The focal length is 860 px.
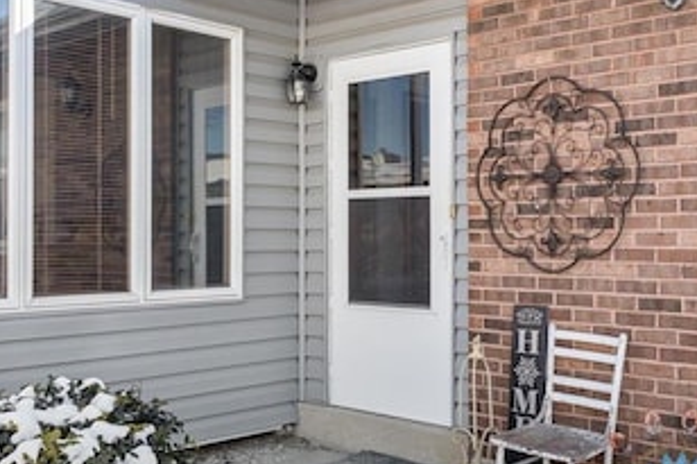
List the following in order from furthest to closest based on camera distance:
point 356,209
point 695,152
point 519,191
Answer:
point 356,209 → point 519,191 → point 695,152

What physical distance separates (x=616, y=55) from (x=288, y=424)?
119 inches

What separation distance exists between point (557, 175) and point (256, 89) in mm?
2087

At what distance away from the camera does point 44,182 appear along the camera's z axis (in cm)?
449

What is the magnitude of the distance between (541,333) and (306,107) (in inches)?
87.3

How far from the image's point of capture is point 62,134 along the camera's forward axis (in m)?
4.56

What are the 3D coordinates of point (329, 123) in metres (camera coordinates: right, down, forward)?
(-0.11, -0.66, 5.28)

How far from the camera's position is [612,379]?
12.5 feet

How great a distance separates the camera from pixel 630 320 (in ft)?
12.3

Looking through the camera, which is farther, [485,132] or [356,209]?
[356,209]

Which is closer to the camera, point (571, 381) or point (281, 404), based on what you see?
point (571, 381)

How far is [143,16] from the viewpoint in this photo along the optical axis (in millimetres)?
4862

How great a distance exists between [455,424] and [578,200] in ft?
4.59

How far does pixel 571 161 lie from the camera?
12.9ft

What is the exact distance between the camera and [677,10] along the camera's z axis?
3.52 metres

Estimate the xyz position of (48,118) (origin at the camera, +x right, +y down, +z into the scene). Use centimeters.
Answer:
(-149, -57, 451)

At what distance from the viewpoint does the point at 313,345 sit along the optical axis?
17.6 feet

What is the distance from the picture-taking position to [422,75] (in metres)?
4.70

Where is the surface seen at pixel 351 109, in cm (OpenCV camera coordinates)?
(3, -73, 516)

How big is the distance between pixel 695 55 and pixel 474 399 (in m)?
2.00

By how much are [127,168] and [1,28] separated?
92 centimetres

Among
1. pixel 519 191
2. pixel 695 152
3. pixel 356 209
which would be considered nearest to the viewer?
pixel 695 152
